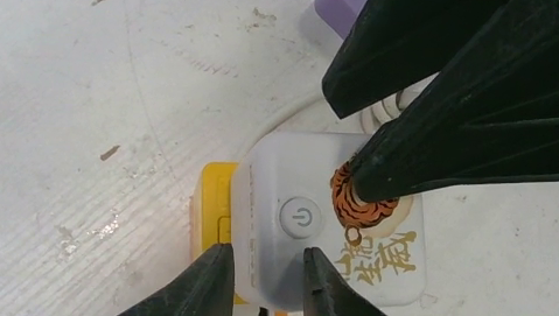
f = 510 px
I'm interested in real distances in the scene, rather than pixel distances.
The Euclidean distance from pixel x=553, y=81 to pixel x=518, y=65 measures 1.7 cm.
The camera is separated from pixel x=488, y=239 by 33.5 cm.
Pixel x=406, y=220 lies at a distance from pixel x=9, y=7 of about 25.4 cm.
